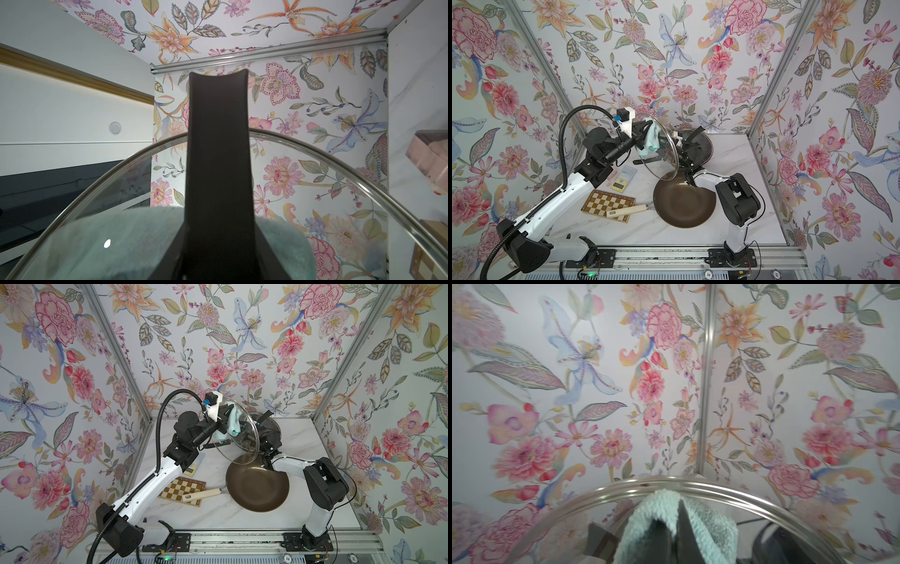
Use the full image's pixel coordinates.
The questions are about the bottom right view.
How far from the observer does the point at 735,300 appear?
0.646 m

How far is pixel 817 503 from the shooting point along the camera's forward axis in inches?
22.43

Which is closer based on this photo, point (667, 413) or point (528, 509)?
point (528, 509)

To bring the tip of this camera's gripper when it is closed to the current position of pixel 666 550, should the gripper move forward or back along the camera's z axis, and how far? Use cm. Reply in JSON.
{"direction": "back", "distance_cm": 3.4}

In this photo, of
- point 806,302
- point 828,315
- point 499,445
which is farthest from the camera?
point 806,302

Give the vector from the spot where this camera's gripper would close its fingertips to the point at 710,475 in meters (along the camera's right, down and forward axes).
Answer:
(0.212, 0.250, 0.814)

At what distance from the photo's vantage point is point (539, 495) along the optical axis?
42.1cm

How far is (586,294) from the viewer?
40.5 cm

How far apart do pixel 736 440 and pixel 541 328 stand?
0.777 metres

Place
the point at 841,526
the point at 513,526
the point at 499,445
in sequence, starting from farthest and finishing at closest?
the point at 841,526 > the point at 513,526 > the point at 499,445

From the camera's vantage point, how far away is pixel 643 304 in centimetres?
51.2

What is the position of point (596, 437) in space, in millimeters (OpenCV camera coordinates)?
(-247, 49, 498)

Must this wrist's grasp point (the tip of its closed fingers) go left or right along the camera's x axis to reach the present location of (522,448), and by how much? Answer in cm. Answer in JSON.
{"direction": "left", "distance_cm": 36.4}

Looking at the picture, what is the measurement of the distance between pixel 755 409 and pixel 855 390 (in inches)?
11.16

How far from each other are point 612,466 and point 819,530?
794mm

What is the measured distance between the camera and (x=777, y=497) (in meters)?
0.666

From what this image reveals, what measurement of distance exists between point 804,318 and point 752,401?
29.7 cm

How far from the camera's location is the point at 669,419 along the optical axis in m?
0.711

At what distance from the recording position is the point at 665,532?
0.069 meters

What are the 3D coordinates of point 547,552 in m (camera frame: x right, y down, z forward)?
(-0.371, 0.365, 0.461)

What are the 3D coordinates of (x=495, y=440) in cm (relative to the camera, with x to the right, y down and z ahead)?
(-38.9, 4.0, 34.1)

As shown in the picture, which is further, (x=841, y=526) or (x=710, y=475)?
(x=710, y=475)

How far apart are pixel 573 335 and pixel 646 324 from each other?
23.7cm

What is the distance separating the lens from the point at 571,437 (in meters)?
0.447

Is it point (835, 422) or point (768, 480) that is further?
point (768, 480)

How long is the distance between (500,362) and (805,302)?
83.3 cm

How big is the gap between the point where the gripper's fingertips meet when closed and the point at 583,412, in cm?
45.2
